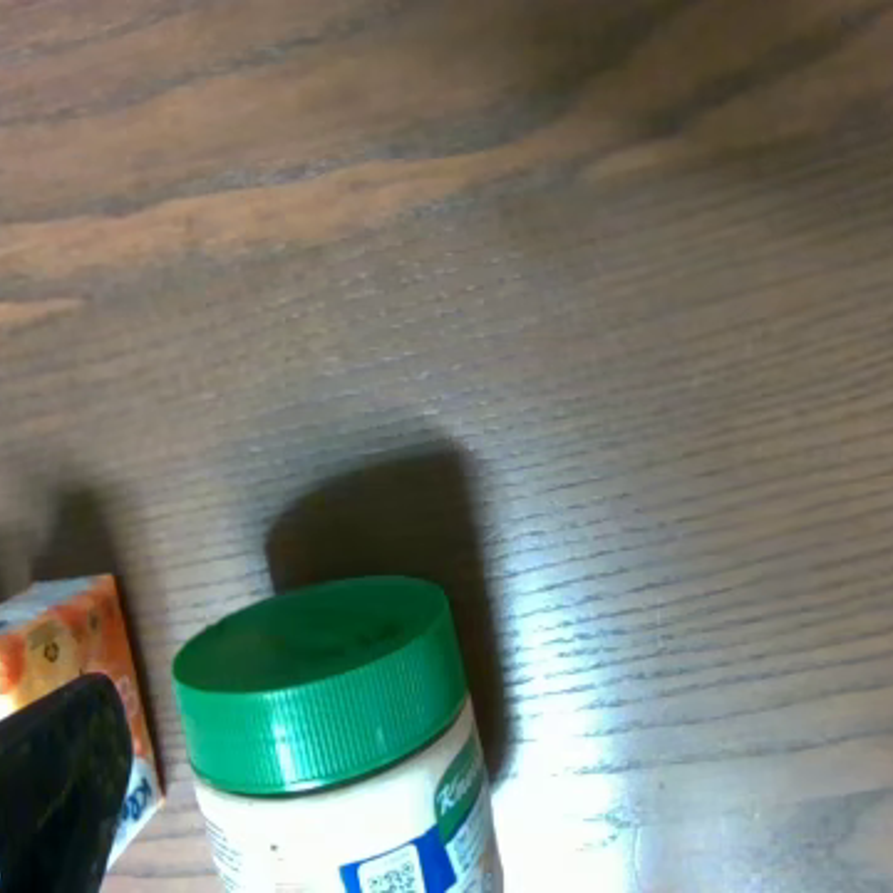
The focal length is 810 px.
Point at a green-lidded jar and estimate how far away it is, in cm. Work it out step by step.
Position in the image: (321, 690)
Opposite edges: (196, 779), (471, 725)
Span in pixels = sqrt((471 - 196)^2 + (779 - 725)^2) = 280 px
Real span: about 6.0 cm
Distance = focal length * real span / span in pixels = 810 * 6.0 / 280 = 17.4 cm
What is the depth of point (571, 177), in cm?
20.1
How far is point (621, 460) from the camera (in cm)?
21.3
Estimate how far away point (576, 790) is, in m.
0.231
